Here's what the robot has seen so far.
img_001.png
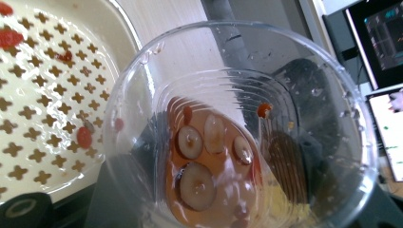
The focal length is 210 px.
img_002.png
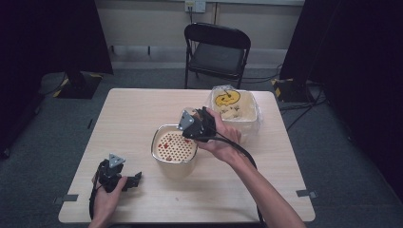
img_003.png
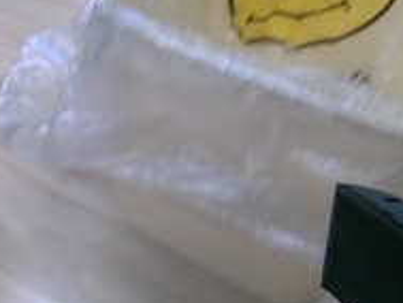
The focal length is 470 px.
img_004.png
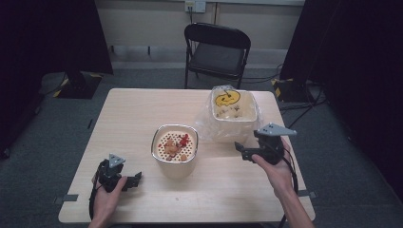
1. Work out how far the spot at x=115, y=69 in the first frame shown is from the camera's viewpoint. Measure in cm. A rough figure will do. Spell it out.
Sixteen centimetres
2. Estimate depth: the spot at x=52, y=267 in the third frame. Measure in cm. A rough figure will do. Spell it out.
Twenty-seven centimetres
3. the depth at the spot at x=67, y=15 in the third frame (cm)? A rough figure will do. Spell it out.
Forty-seven centimetres
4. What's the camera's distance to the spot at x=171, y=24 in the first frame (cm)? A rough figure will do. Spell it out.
Thirty-nine centimetres
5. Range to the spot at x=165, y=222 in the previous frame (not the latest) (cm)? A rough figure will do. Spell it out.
Twenty-nine centimetres
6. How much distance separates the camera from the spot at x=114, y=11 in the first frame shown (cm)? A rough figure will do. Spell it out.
Fifteen centimetres
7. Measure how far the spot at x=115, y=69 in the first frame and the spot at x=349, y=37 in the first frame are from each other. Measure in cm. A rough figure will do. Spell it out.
One hundred eighty-one centimetres
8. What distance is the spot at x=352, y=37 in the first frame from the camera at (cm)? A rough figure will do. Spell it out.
One hundred forty-seven centimetres
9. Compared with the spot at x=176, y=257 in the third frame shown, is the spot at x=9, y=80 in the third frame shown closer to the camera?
No
